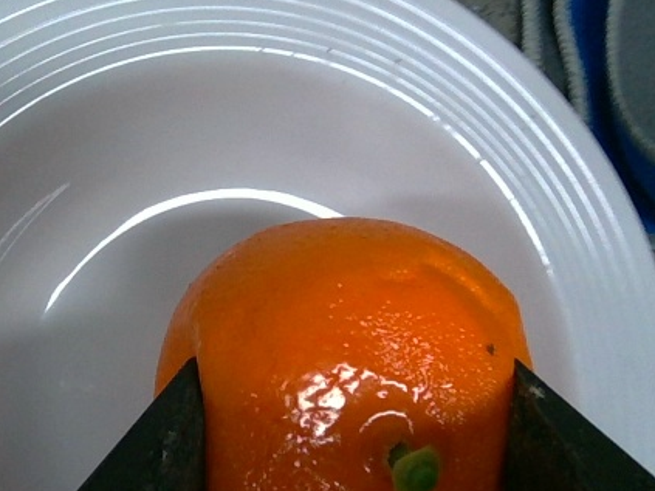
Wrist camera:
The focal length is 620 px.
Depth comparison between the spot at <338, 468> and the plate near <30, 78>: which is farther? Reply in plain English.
I'd go with the plate near <30, 78>.
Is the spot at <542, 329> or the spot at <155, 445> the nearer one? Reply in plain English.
The spot at <155, 445>, it seems.
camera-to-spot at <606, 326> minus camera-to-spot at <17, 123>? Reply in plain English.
Estimated 0.031 m.
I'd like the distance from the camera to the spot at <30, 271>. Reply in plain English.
Its depth is about 0.137 m.
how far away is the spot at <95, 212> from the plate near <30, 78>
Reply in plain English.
It's about 0.034 m.
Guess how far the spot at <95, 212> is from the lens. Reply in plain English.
0.145 m from the camera.
